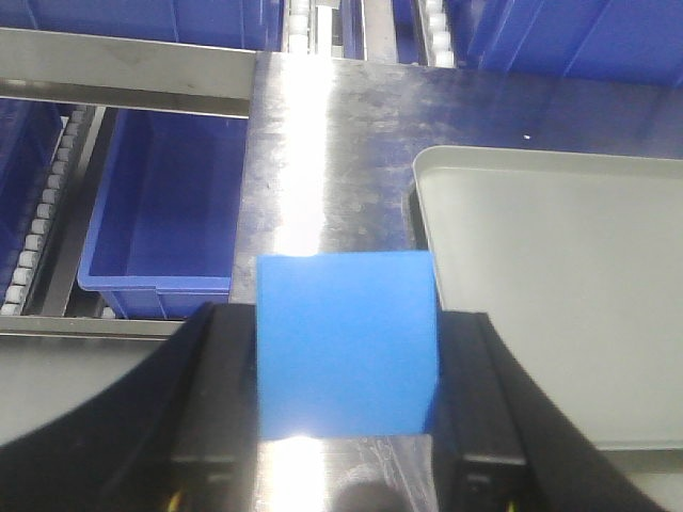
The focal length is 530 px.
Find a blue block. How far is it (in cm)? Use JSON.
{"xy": [347, 356], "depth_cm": 10.0}
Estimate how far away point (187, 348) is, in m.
0.095
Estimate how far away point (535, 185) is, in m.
0.435
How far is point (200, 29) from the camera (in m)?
0.524
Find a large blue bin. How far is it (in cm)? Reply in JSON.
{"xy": [231, 24], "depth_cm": 52.0}
